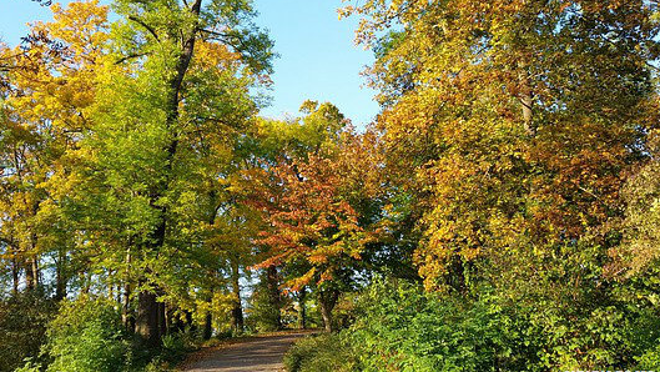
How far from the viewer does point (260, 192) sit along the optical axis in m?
18.2

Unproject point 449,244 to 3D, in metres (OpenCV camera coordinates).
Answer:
(2.78, 1.35, 11.28)

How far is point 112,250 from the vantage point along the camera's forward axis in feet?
49.1

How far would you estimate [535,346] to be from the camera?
823 centimetres

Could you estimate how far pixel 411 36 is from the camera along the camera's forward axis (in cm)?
1470

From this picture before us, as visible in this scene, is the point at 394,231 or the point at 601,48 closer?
the point at 601,48

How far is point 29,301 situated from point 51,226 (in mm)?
2703

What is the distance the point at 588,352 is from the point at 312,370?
20.6 feet

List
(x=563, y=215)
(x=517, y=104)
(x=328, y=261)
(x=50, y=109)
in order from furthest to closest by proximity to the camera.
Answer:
(x=50, y=109) > (x=328, y=261) > (x=517, y=104) > (x=563, y=215)

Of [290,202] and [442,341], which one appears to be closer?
[442,341]

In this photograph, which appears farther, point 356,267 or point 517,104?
point 356,267

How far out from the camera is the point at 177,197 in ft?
51.5

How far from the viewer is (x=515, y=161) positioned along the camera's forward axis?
1150cm

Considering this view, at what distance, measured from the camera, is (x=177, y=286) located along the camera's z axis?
1424cm

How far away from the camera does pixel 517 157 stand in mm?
11306

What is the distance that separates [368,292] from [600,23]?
27.0ft

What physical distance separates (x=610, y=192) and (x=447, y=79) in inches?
165

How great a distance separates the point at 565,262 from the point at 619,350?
1.52 m

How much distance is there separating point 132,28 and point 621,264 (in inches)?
651

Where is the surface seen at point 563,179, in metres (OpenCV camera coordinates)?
(4.75, -0.14, 9.90)

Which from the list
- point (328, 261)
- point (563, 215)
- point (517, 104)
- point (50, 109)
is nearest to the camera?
point (563, 215)

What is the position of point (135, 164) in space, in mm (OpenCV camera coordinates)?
(-5982, -672, 14594)

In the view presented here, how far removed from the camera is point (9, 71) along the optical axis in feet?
18.1
